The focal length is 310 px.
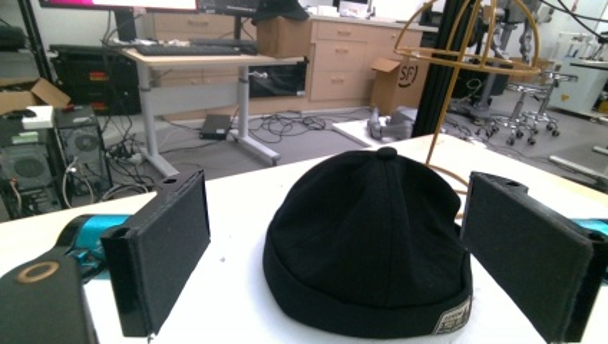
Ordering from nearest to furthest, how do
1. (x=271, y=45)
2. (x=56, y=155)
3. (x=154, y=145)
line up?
1. (x=56, y=155)
2. (x=271, y=45)
3. (x=154, y=145)

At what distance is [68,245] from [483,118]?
12.142 ft

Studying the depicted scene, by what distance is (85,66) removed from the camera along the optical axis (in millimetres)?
2186

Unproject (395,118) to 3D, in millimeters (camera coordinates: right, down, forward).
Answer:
(717, -410, 2407)

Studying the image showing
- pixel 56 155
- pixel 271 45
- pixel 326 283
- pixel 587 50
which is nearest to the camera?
pixel 326 283

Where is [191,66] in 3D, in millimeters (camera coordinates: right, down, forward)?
(-443, -416, 1232)

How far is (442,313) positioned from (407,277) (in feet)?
0.13

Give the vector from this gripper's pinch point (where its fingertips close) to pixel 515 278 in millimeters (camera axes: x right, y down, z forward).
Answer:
(43, 21, -35)

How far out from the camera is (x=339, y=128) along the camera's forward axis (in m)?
2.54

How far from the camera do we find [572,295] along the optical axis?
6.2 centimetres

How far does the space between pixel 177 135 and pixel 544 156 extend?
2.85 m

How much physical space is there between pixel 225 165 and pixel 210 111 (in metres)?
0.89

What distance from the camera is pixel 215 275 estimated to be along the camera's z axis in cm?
25.7

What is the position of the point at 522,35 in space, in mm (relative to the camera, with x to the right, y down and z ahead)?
(2185, -1352, 3055)

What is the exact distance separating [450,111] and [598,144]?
1.33 metres

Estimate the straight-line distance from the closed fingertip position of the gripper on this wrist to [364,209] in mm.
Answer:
121

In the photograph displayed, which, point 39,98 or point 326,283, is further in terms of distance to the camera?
point 39,98

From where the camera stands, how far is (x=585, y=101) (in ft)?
12.00

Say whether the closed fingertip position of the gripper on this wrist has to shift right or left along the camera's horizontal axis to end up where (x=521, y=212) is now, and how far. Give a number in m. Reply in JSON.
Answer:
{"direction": "right", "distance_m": 0.043}

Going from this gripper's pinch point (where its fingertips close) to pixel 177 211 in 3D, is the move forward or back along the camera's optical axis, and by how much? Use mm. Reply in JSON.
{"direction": "back", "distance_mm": 35}

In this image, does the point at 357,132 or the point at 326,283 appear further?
the point at 357,132

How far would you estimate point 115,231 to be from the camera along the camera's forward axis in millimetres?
62

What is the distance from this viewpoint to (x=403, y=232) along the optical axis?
0.711 feet

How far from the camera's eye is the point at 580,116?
392.7 centimetres

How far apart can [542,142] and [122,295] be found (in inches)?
140.23

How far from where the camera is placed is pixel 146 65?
113.8cm

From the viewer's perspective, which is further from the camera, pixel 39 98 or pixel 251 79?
pixel 251 79
